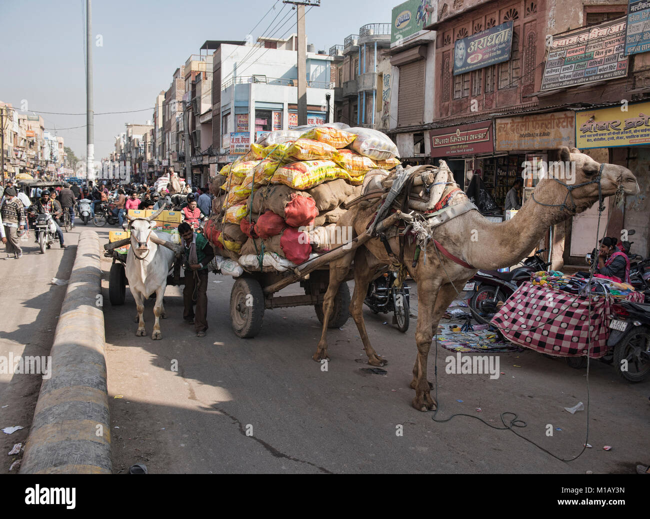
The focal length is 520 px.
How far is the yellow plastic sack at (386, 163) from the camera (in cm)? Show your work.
Edge pixels: (377, 166), (400, 162)
Physical size ≈ 34.9 cm
Size in pixels = √((400 − 377)² + (166 − 162)²) = 23 px
Depth = focal length × physical size / size in pixels = 520 × 34.9 / 23 = 789.0 cm
